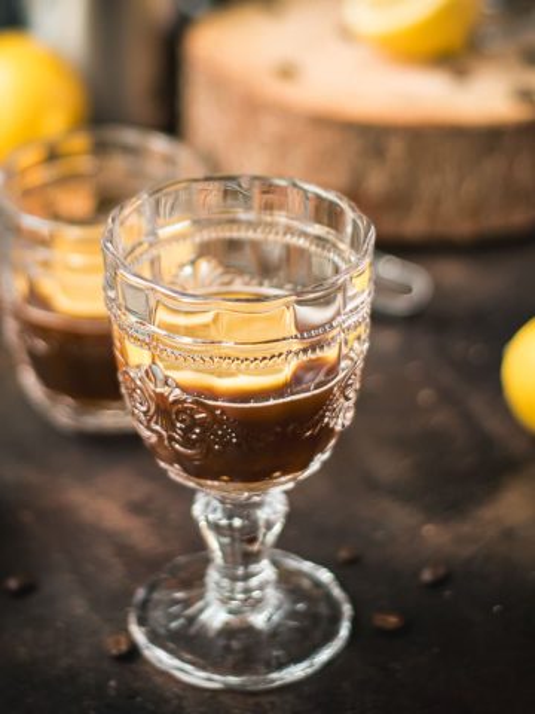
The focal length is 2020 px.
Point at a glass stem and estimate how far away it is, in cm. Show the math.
Position in the image: (241, 551)
Opposite edges: (240, 499), (242, 616)
Apparent size = √((242 − 240)² + (616 − 499)²) = 117 px
Real size ≈ 3.7 cm
Depth = focal length × real size ÷ apparent size = 2020 × 3.7 ÷ 117 = 63.9 cm
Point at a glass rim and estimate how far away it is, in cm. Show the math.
Position in the image: (244, 177)
Opposite edges: (101, 243), (375, 237)
Apparent size = √((375 − 101)² + (243 − 237)²) = 274 px
Real size ≈ 8.1 cm
Depth = focal length × real size ÷ apparent size = 2020 × 8.1 ÷ 274 = 59.7 cm
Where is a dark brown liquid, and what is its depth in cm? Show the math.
Position in the image: (237, 429)
Opposite edges: (135, 420), (338, 432)
Apparent size = √((338 − 135)² + (432 − 420)²) = 203 px
Real size ≈ 5.9 cm
Depth = focal length × real size ÷ apparent size = 2020 × 5.9 ÷ 203 = 58.7 cm
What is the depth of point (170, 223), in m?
0.625
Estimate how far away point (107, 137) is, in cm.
77.1
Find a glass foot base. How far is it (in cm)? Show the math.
Position in the image: (248, 634)
Opposite edges: (130, 628), (349, 622)
Apparent size = √((349 − 130)² + (628 − 622)²) = 219 px
Real size ≈ 6.9 cm
Depth = focal length × real size ÷ apparent size = 2020 × 6.9 ÷ 219 = 63.6 cm
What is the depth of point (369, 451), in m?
0.710
